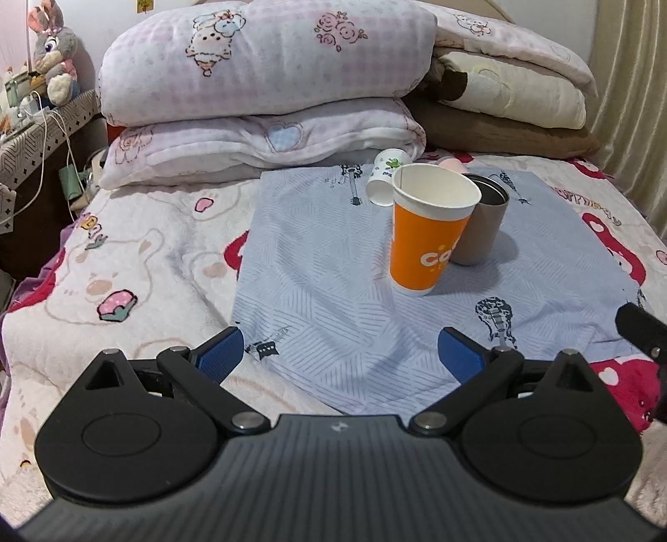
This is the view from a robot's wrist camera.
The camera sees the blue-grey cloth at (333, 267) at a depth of 15.2 inches.
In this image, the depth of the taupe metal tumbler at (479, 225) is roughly 13.2 inches.
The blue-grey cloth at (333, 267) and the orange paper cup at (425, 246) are 5.2 inches apart.
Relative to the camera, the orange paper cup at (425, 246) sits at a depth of 11.5 inches.
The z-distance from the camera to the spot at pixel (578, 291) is 13.7 inches.
